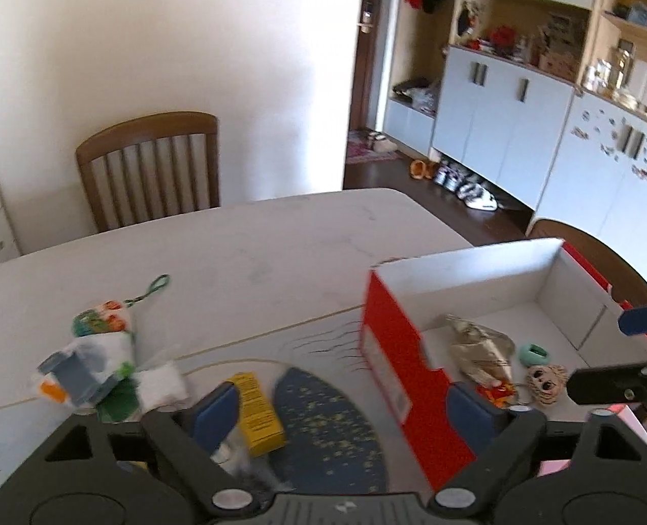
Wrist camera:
Q1. Work out how far the dark speckled mat located at (327, 430) is from the box located at (398, 375). Reply in plain English.
A1. Straight line: 8 cm.

Q2. Which is farther from the spot the photo was taken from, point (202, 199) or the green-corded pouch located at (104, 318)? Reply in plain English.
A2. Point (202, 199) is further away.

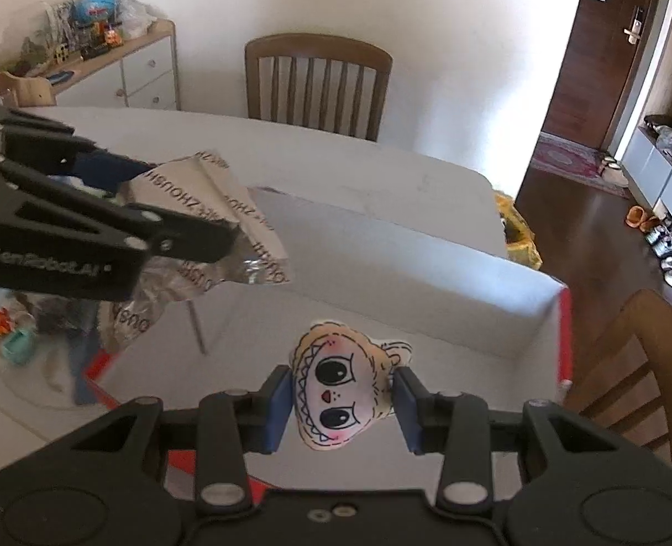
Q3. Work out how far point (369, 187) is from the bag located at (255, 236). Reply in plain English.
A3. Straight line: 39 cm.

Q4. Which is farther from the spot the photo was taken from, the bag located at (255, 236) or point (10, 389)? Reply in plain English.
A4. Point (10, 389) is further away.

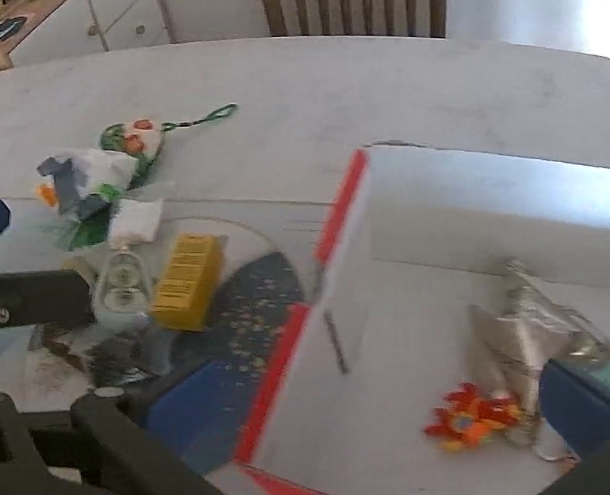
Q5. Work out how far the crumpled silver bag located at (525, 323) is from point (257, 214). Reply in plain English.
A5. Straight line: 25 cm.

Q6. Which is farther from the spot the photo was taken from, point (268, 263) or the crumpled silver bag located at (525, 323)? Reply in plain English.
A6. Point (268, 263) is further away.

